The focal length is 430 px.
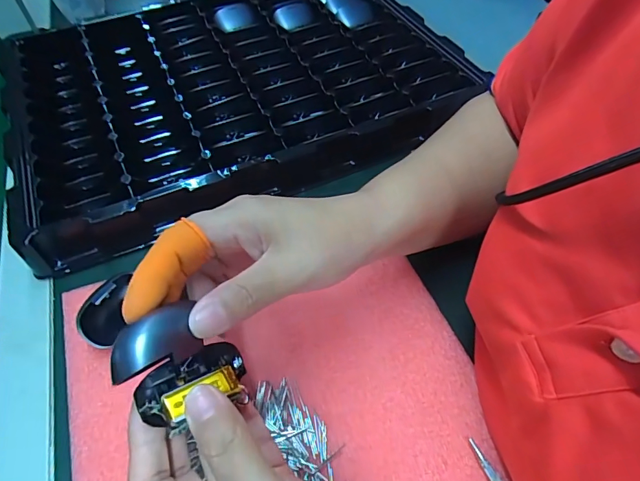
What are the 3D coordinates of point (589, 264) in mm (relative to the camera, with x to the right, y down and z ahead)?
(118, 11, 187)

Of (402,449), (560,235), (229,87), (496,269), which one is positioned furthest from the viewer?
(229,87)

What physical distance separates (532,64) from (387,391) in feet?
0.760

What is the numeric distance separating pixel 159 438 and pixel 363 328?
15.7 cm

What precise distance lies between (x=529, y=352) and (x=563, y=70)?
14.6 centimetres

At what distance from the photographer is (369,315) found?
0.321 meters

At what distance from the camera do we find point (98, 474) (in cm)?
26.1

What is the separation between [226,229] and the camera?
22.5 cm

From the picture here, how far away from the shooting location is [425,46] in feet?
1.612

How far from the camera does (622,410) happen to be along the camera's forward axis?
168mm

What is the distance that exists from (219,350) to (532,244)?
16.8 cm

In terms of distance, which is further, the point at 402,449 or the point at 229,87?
the point at 229,87

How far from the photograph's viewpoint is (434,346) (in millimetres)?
306

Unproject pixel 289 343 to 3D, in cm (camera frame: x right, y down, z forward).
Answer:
(-2.2, 7.4, 30.8)

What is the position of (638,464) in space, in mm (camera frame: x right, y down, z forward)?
(118, 83, 159)

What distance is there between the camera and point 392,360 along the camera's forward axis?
0.987 ft

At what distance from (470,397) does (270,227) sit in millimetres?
179

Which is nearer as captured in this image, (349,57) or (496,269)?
(496,269)

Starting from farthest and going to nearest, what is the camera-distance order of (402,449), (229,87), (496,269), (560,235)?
(229,87)
(402,449)
(496,269)
(560,235)

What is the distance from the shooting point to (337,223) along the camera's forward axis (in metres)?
0.236

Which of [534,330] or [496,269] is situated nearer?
[534,330]

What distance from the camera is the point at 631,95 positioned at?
0.595 feet

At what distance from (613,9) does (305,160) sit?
252 mm
